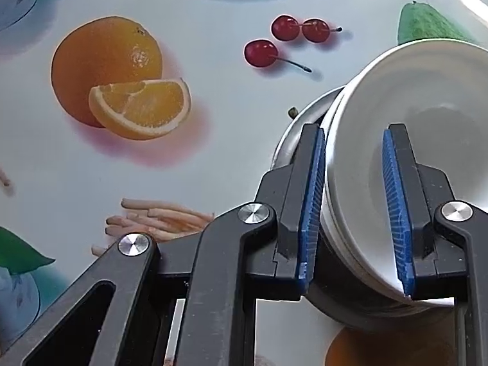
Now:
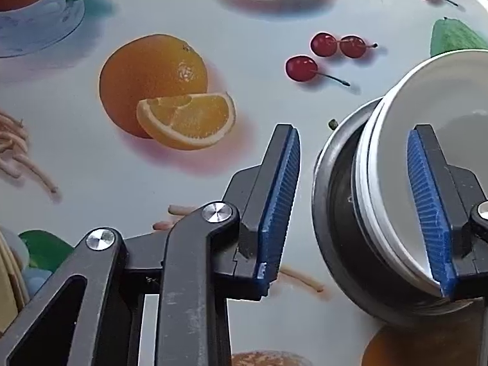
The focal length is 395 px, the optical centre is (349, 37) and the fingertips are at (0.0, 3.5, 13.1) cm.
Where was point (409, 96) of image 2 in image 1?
[372, 86]
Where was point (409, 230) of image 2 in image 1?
[370, 229]
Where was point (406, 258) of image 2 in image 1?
[361, 258]
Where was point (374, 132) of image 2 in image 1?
[333, 123]
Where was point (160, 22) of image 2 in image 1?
[116, 4]
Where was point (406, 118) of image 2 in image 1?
[368, 109]
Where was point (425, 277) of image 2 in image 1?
[379, 278]
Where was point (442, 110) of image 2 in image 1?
[407, 101]
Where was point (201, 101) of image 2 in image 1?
[155, 87]
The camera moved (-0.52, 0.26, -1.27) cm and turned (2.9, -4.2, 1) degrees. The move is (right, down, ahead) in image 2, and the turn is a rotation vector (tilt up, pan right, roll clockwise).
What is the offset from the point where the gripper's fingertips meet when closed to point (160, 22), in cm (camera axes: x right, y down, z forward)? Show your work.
Same point in image 1: (116, 4)
Lens distortion: too large to triangulate
Depth by eye ≈ 22.5 cm
Right of the camera ≈ -11.7 cm
Down from the camera ≈ -0.9 cm
From the fingertips = (right, down, depth) - fingertips = (-11.7, -0.9, 22.5) - (0.0, 3.5, 13.1) = (-11.7, -4.4, 9.4) cm
Would the fingertips close on that exact spot? no
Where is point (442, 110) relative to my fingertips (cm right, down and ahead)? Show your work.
Same point in image 1: (407, 101)
Lens distortion: too large to triangulate
Depth by eye ≈ 16.9 cm
Right of the camera = (x - centre x) × depth / focal length = (442 - 349) × 16.9 / 395 = 4.0 cm
Down from the camera = (y - centre y) × depth / focal length = (110 - 37) × 16.9 / 395 = 3.1 cm
From the fingertips = (right, down, depth) - fingertips = (4.0, 3.1, 16.9) - (0.0, 3.5, 13.1) = (4.0, -0.4, 3.8) cm
Would the fingertips close on that exact spot? no
